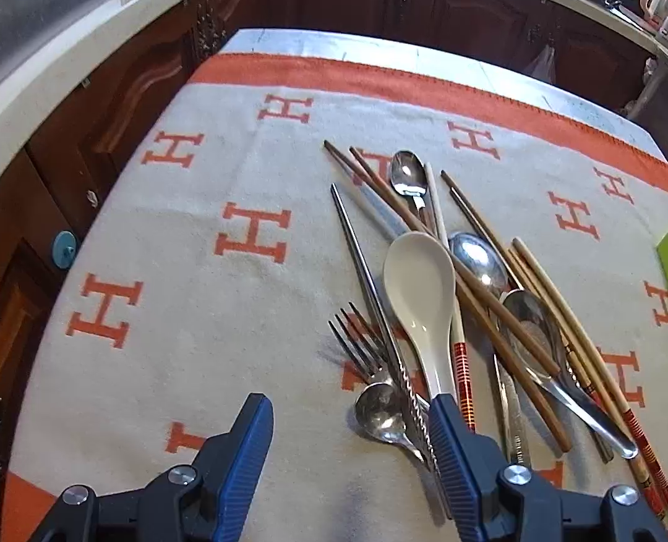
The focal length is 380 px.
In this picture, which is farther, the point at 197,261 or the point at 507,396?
the point at 197,261

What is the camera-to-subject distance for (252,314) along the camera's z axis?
0.685ft

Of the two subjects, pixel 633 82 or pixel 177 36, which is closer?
pixel 177 36

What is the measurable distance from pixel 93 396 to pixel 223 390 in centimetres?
7.8

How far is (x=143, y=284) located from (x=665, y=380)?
38.0 centimetres

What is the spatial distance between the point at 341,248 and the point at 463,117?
0.695 ft

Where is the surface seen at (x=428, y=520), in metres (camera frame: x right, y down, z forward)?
(0.046, 0.122, 0.153)

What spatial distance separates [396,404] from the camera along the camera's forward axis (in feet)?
0.583

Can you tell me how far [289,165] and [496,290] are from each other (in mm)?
172

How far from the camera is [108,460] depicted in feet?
0.509

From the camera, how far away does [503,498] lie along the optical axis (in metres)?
0.067

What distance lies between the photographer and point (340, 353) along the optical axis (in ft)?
0.657

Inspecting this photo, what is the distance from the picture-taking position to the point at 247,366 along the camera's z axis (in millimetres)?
192

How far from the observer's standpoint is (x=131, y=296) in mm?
209

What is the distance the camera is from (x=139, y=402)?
175mm

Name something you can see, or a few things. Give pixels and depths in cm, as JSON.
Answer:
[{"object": "cream spoon", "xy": [422, 293], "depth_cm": 21.3}]

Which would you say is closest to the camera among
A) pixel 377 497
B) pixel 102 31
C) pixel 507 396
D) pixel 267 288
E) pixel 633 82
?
pixel 377 497

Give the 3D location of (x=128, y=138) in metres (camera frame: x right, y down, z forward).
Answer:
(-0.245, -0.162, 0.387)
